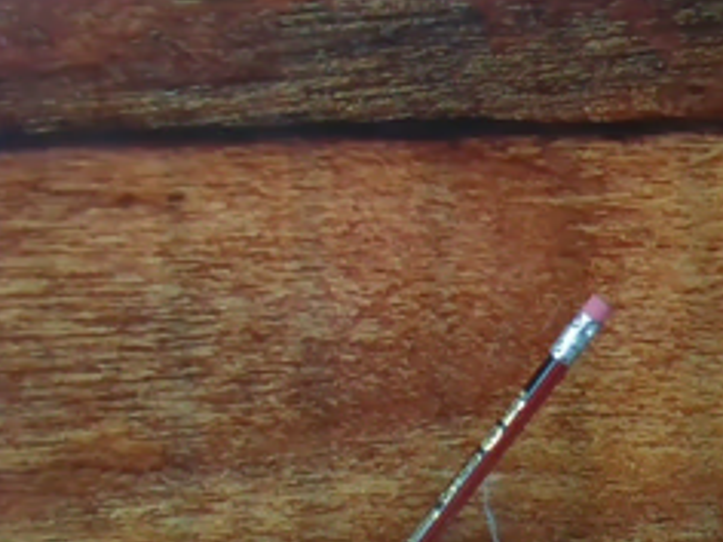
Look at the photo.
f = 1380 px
**How far is the point at (706, 457) from me, looking through this camera in cm? Just the number.**
41.1

**Give the depth of the point at (252, 142) relative to the camera. Answer in cm. Just the number.**
43.0

**In this picture, how far from the camera is the point at (350, 411) in cm? Just the number.**
42.7

**camera to the point at (280, 264) distance pls
Answer in cm. Just the number.**
42.9

**What's the as-the-crow-flies distance from the point at (280, 264) to the point at (350, 411) in cm? Just the number.**
5.0

**distance from camera to the point at (681, 326) in cm? Just the number.**
41.2

**Camera-to-point at (65, 396) range in cm? Just the number.**
43.7

**Checking: how far is the point at (669, 396) from my camera right now in cm? Just the number.**
41.2

